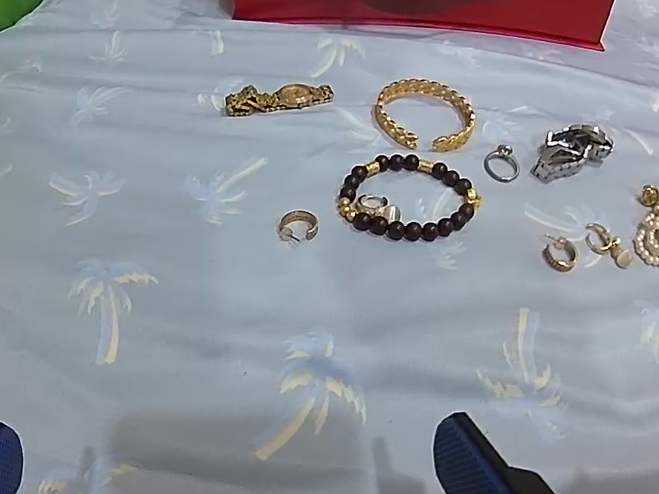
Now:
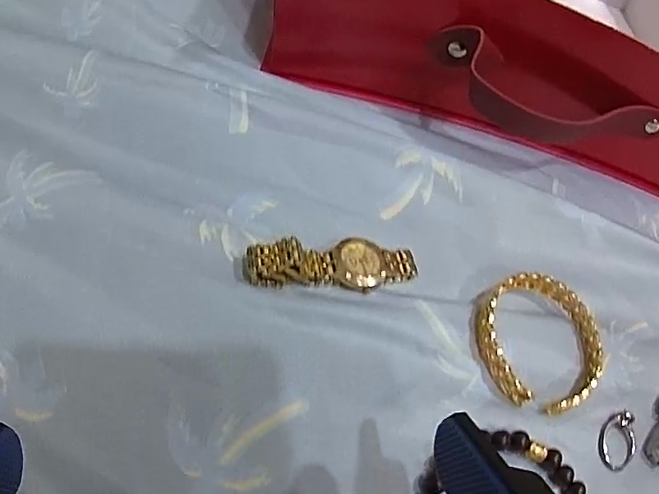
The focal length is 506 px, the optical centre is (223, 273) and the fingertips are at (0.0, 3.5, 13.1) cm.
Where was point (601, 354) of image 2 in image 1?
[477, 117]
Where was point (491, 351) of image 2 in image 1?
[388, 124]
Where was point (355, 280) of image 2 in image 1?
[292, 103]
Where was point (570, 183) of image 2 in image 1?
[460, 41]
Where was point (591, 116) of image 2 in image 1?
out of view
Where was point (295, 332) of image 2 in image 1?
[257, 131]
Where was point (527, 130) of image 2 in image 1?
[412, 12]
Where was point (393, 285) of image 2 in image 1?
[318, 103]
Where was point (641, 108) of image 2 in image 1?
out of view
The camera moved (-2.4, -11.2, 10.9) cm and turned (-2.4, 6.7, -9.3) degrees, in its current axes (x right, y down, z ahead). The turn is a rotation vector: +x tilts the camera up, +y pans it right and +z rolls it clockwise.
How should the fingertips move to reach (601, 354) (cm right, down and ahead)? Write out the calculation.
Same point in image 1: (477, 117)
Lens distortion: too large to triangulate
Estimated depth ≈ 16.3 cm
Right of the camera ≈ 15.5 cm
Down from the camera ≈ 3.3 cm
From the fingertips = (right, down, depth) − fingertips = (15.5, 3.3, 16.3) − (0.0, 3.5, 13.1) = (15.5, -0.2, 3.2) cm
Is that point where the fingertips would close? no
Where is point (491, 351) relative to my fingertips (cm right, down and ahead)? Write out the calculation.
Same point in image 1: (388, 124)
Lens distortion: too large to triangulate
Estimated depth ≈ 16.4 cm
Right of the camera ≈ 9.8 cm
Down from the camera ≈ 2.8 cm
From the fingertips = (right, down, depth) − fingertips = (9.8, 2.8, 16.4) − (0.0, 3.5, 13.1) = (9.8, -0.7, 3.3) cm
Is that point where the fingertips would close? no
